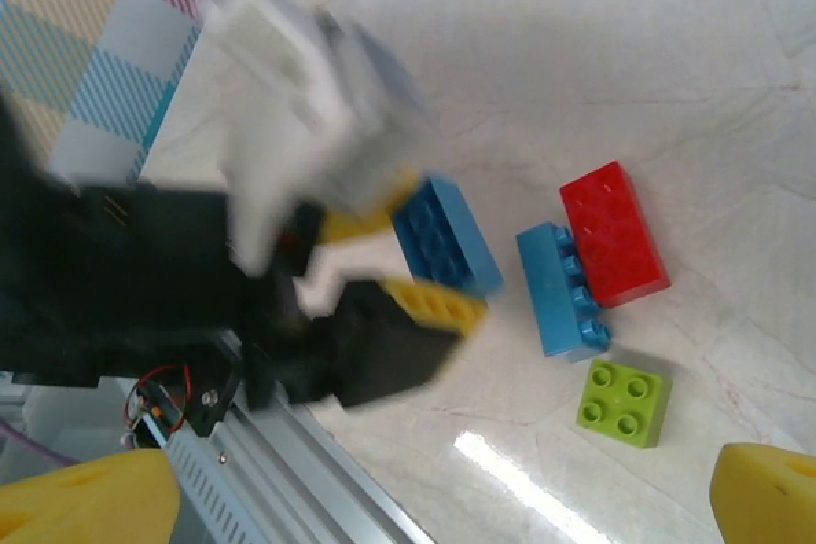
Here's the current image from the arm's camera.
**Question:** Tell me whether the lime-green plastic brick at <624, 400> is left or right of the end effector.
**Answer:** right

**Question:** In the direction the gripper is pointing, how far off is the lime-green plastic brick at <624, 400>, in cm? Digits only.
**Answer:** 11.7

**Question:** From the tips of the fingers, how far is it to the larger blue brick at <444, 245>, in cm? Digits only.
**Answer:** 14.8

